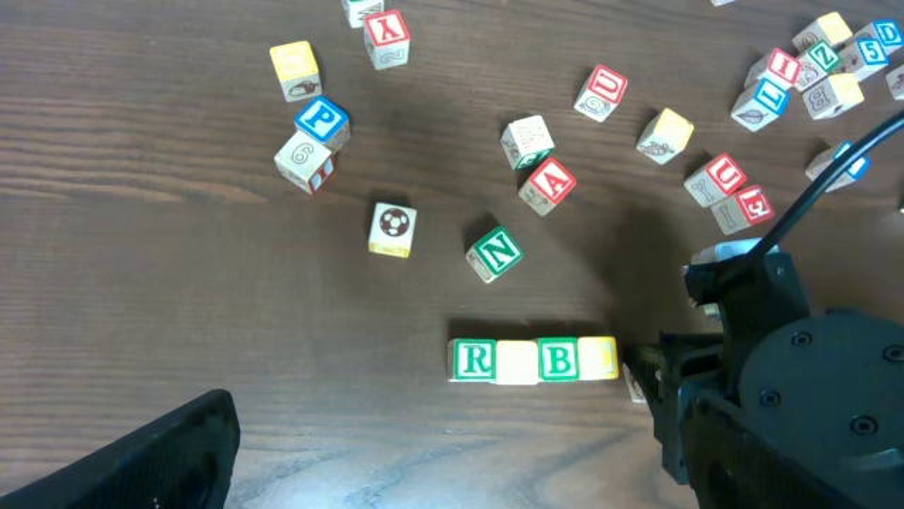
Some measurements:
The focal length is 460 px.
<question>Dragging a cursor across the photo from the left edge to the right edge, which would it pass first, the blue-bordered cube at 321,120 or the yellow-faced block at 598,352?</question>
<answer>the blue-bordered cube</answer>
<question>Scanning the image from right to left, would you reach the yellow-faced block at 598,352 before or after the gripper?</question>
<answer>before</answer>
